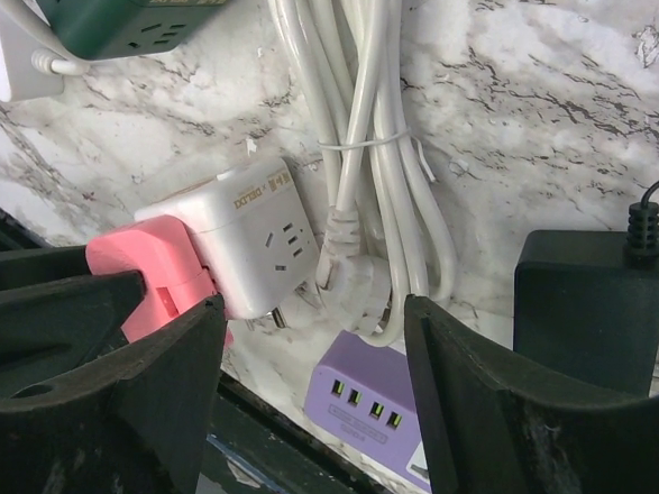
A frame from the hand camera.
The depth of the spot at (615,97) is 0.139m.
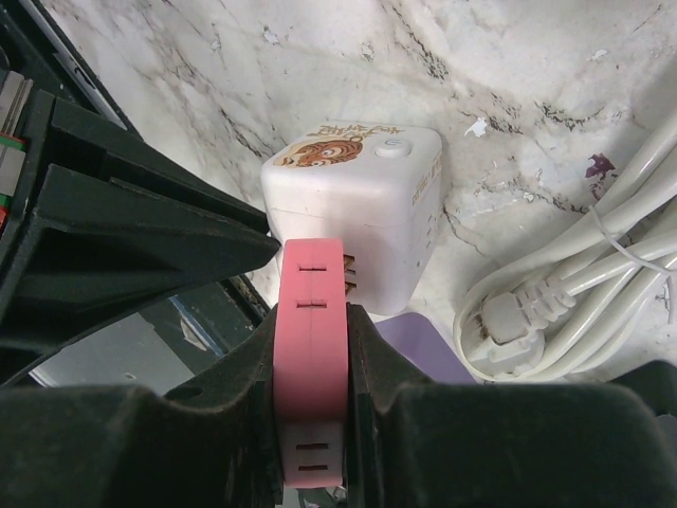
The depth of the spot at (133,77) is 0.221m.
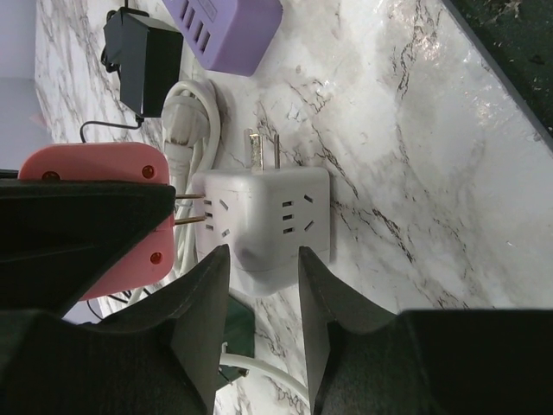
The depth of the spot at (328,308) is 0.082m.
